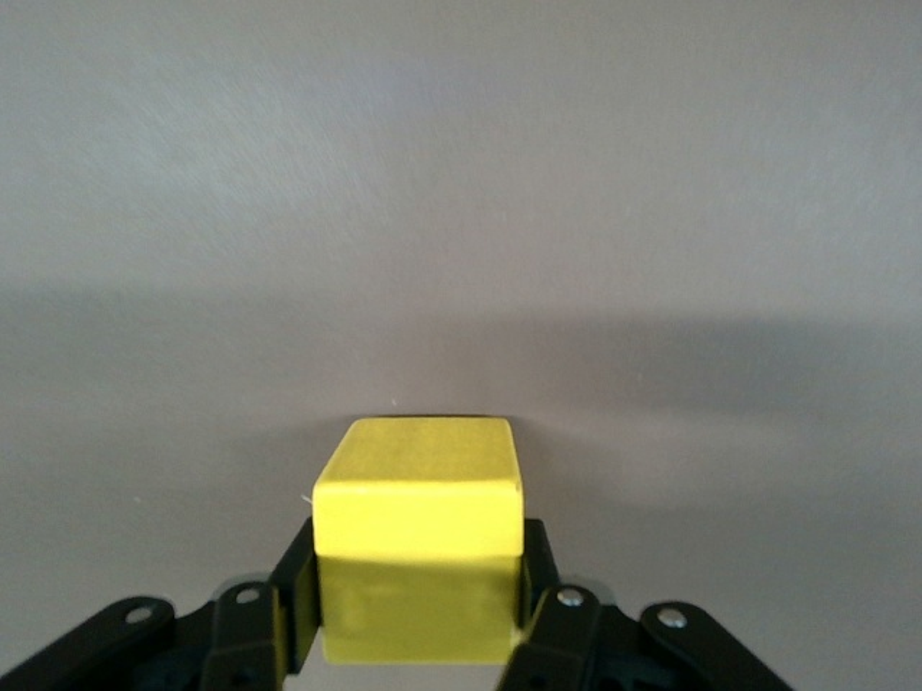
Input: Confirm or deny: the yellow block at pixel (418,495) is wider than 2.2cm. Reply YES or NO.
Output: YES
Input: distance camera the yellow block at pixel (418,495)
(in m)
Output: 0.128m
